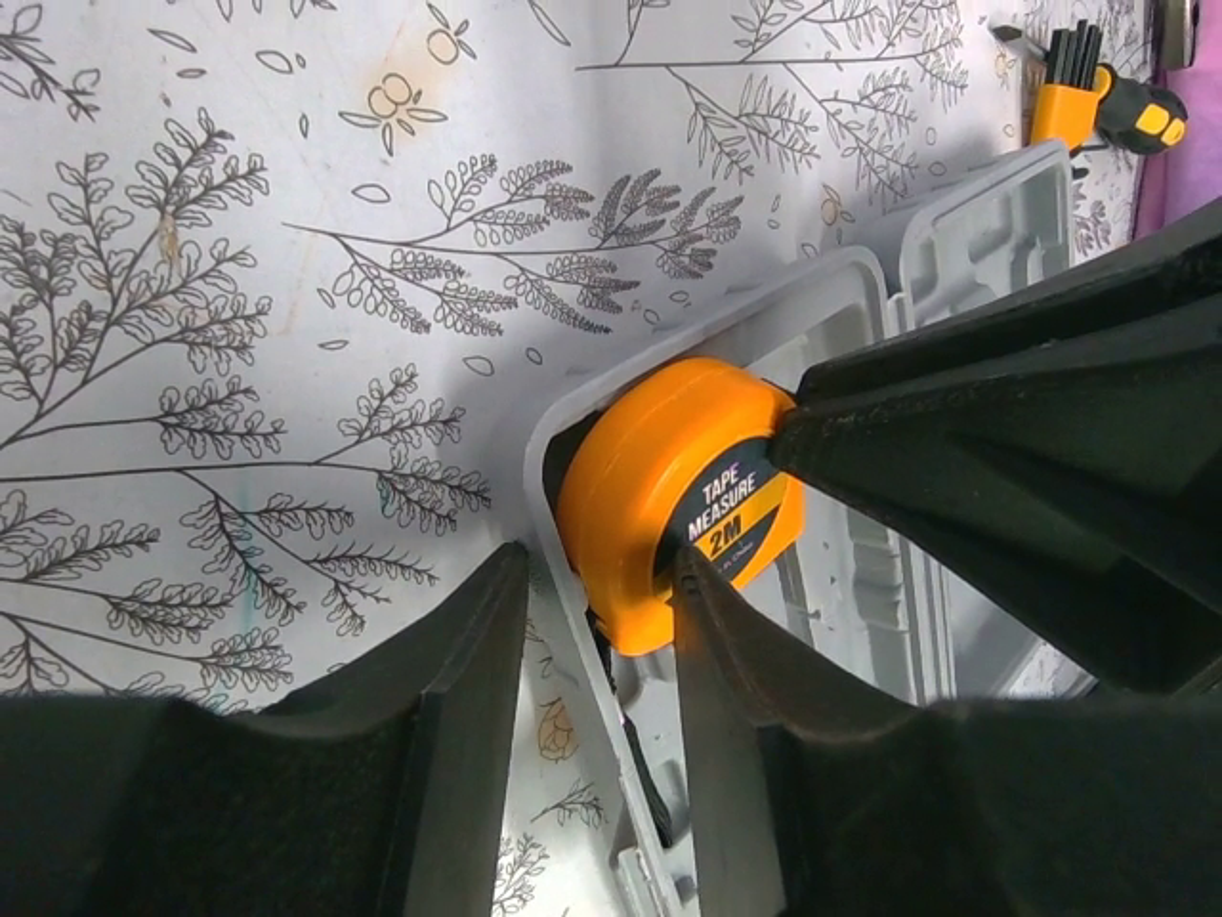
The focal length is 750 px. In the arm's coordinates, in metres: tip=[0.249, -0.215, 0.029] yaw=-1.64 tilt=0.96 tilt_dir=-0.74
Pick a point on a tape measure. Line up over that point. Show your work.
Tape measure: pixel (673, 469)
Spot straight below the gripper: (596, 561)
Gap right in the image ~ 0.004 m
Gap up in the image ~ 0.020 m
Image right, in the arm's axes = (cos(yaw), sin(yaw)) = (cos(-1.64), sin(-1.64)) = (-0.069, -0.998)
Image up, in the arm's axes = (-sin(yaw), cos(yaw)) = (0.998, -0.069)
Move = gap right * image right + gap up * image up = 0.004 * (-0.069, -0.998) + 0.020 * (0.998, -0.069) = (0.020, -0.005) m
Goal = tip + move = (0.249, -0.215) + (0.020, -0.005) = (0.269, -0.220) m
Length of the move = sqrt(0.020**2 + (-0.005)**2) = 0.021 m
Lined up to begin with (within 0.02 m)? 0.021 >= 0.02, so no
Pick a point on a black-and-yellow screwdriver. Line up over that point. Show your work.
Black-and-yellow screwdriver: pixel (1135, 115)
Spot straight below the gripper: (596, 561)
Gap right in the image ~ 0.292 m
Gap up in the image ~ 0.136 m
Image right, in the arm's axes = (cos(yaw), sin(yaw)) = (cos(-1.64), sin(-1.64)) = (-0.069, -0.998)
Image up, in the arm's axes = (-sin(yaw), cos(yaw)) = (0.998, -0.069)
Move = gap right * image right + gap up * image up = 0.292 * (-0.069, -0.998) + 0.136 * (0.998, -0.069) = (0.116, -0.301) m
Goal = tip + move = (0.249, -0.215) + (0.116, -0.301) = (0.365, -0.516) m
Length of the move = sqrt(0.116**2 + (-0.301)**2) = 0.323 m
Lined up to begin with (within 0.02 m)? 0.323 >= 0.02, so no
